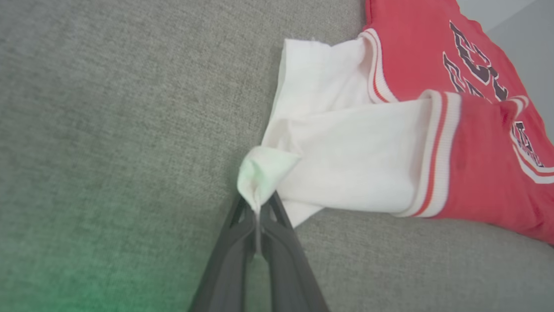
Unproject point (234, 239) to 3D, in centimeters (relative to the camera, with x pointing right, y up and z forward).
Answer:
(-1.3, -2.5, 7.1)

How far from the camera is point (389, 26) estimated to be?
168 mm

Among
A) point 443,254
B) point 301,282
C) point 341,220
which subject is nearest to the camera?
point 301,282

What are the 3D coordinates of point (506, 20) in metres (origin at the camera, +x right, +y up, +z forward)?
(0.551, 0.326, 0.593)

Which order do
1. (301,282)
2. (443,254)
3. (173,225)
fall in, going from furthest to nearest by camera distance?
(443,254) > (173,225) > (301,282)

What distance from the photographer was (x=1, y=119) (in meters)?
0.065

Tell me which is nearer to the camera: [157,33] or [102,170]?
[102,170]

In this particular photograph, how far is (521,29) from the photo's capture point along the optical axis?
0.634 m

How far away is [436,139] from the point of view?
0.378 ft

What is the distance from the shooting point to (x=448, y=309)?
13.7cm

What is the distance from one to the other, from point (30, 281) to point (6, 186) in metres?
0.029

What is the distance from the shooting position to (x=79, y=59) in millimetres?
79

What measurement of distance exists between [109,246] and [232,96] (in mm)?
71

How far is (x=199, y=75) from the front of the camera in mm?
98

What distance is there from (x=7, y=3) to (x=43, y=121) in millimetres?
45

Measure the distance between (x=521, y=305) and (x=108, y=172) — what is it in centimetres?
27.9

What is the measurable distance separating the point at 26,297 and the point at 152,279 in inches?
1.36

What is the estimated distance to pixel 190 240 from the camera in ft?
0.270

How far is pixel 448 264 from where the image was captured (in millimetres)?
144

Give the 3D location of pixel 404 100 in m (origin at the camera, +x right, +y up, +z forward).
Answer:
(0.076, 0.033, 0.149)

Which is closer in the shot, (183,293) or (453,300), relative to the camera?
(183,293)

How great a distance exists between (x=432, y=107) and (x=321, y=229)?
0.074m

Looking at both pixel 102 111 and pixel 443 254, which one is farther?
pixel 443 254
